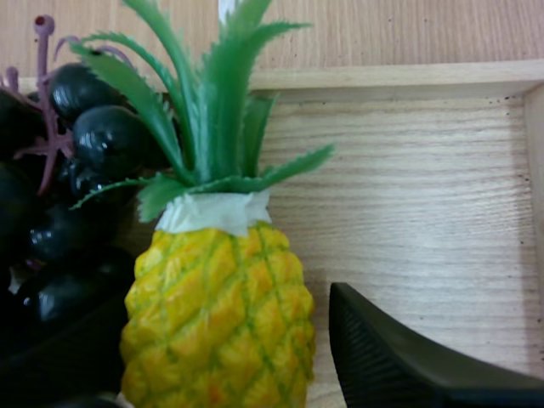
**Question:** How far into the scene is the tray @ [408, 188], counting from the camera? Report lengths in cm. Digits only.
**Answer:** 13.5

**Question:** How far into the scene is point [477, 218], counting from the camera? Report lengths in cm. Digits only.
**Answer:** 13.3

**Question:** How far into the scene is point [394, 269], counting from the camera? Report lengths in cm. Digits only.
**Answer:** 13.3

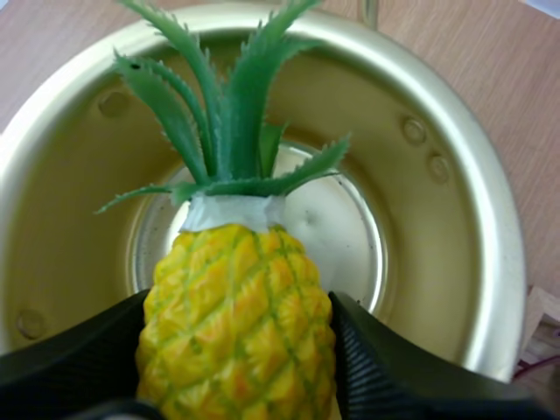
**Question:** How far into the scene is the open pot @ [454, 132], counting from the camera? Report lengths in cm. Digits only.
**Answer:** 10.0

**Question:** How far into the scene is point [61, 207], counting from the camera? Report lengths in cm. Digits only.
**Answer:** 12.4

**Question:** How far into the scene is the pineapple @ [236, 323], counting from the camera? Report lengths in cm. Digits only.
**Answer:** 7.8

